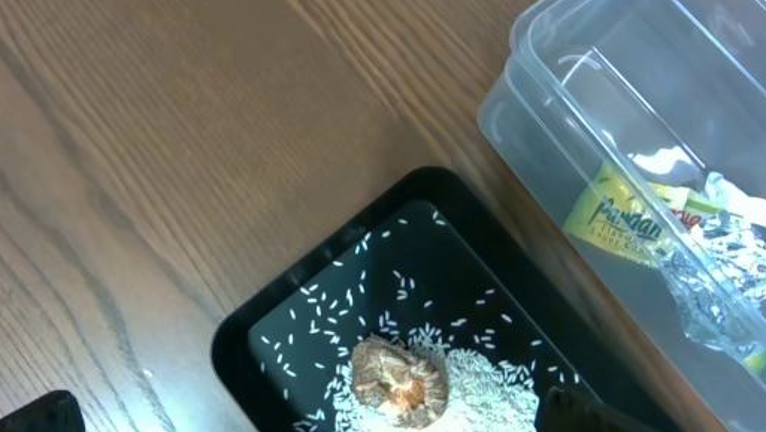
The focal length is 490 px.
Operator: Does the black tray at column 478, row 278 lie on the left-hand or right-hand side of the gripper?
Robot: right
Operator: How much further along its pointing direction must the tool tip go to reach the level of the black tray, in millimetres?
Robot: 212
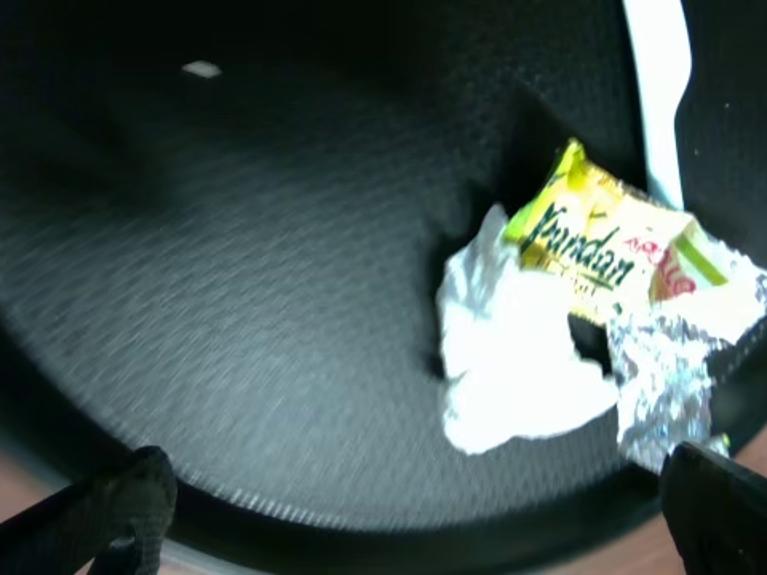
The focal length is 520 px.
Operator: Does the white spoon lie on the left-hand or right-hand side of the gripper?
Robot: right
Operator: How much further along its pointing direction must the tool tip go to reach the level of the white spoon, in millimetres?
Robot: 124
